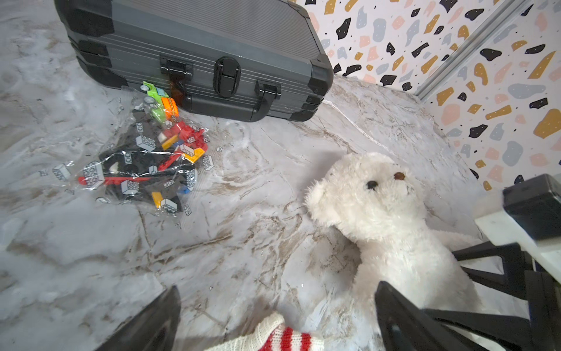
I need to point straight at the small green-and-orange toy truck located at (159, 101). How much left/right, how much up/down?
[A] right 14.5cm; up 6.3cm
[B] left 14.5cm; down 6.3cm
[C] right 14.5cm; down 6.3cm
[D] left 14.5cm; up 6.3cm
D

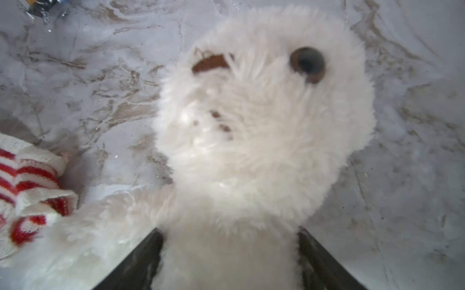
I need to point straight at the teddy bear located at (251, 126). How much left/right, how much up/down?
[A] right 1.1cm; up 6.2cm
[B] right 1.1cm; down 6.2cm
A

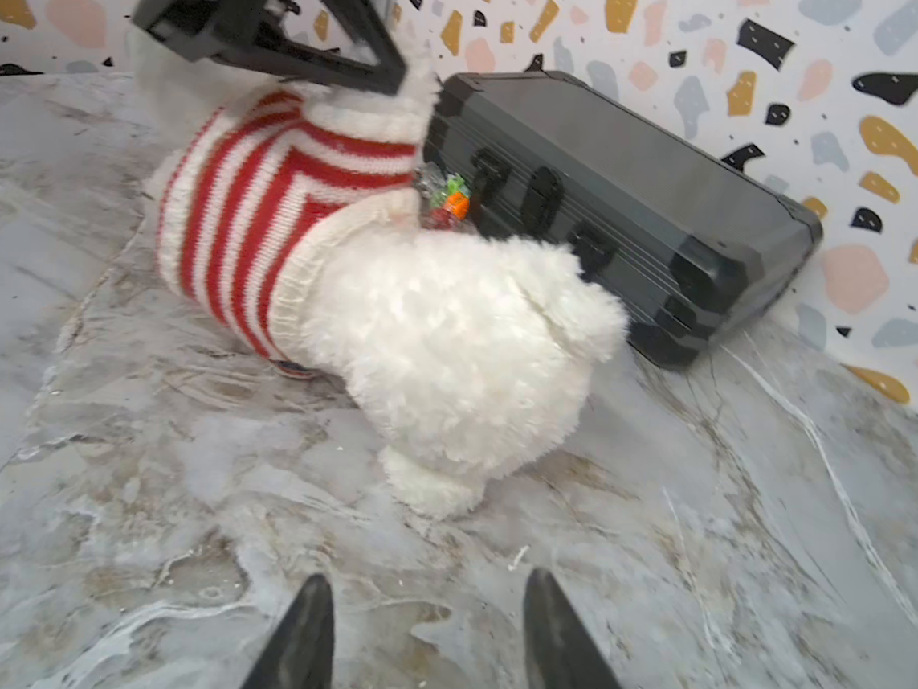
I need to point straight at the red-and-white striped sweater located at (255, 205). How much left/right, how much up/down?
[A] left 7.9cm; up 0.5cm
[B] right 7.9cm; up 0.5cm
A

